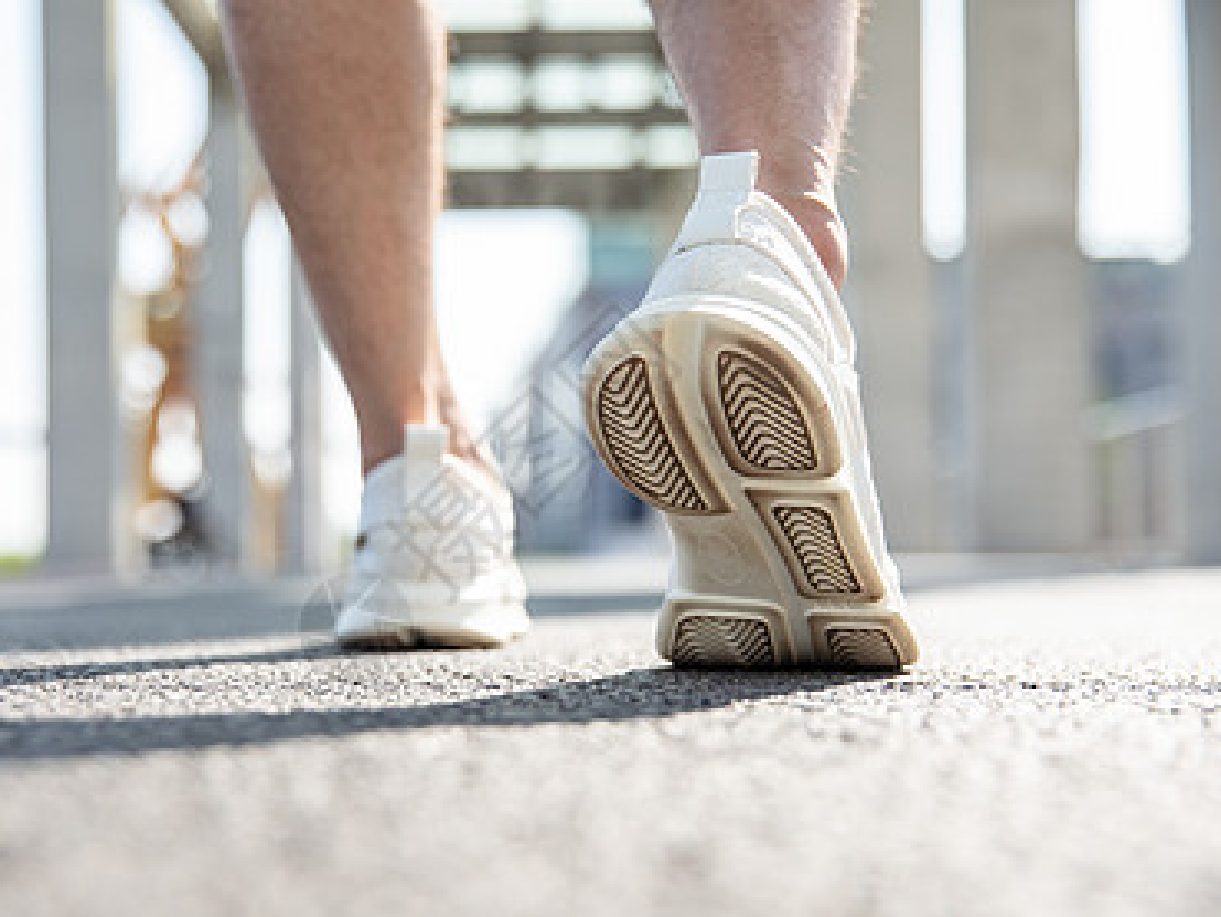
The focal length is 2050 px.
<question>Pixel x=279, y=147 and the white sneaker near x=749, y=445: which one is nearer to the camera?</question>
<answer>The white sneaker near x=749, y=445, by the look of it.</answer>
<question>Which is closer: pixel x=673, y=332, pixel x=322, y=18?</question>
<answer>The nearer one is pixel x=673, y=332.</answer>
<question>Depth to pixel x=405, y=319, please. (in centimetres)</question>
<answer>I'd estimate 122.4 centimetres.</answer>
<question>Estimate, in the real 3D scene, the distance from the white sneaker near x=749, y=445 to pixel x=322, y=18. (in centimetres)</question>
<answer>Close to 40.9 centimetres.</answer>
<question>Now find how far pixel x=673, y=332 is from pixel x=405, y=319. (in centimetres)</question>
<answer>Around 32.5 centimetres.</answer>
